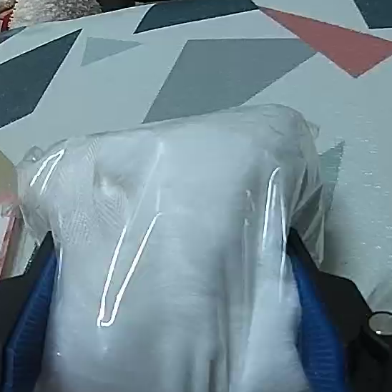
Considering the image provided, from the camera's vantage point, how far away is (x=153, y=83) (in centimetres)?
29.0

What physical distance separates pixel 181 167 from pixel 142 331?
0.041 meters

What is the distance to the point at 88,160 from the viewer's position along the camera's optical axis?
11.5cm

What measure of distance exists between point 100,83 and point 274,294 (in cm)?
24.7

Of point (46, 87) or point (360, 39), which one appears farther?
point (46, 87)

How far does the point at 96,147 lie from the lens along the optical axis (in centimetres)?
11.8

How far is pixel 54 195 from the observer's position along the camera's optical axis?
0.111 metres

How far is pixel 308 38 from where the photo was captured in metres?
0.286

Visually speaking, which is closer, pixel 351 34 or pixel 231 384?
pixel 231 384

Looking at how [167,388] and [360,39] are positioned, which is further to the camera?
[360,39]

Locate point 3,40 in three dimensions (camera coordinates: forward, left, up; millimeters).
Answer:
(430, 213, 167)

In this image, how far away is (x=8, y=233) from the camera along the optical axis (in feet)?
0.726

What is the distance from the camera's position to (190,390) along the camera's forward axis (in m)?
0.093

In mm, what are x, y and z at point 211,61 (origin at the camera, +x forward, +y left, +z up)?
(295, -11, 93)

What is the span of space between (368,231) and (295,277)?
0.085 metres

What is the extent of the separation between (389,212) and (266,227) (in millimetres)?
95

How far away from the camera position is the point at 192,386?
9.3 cm
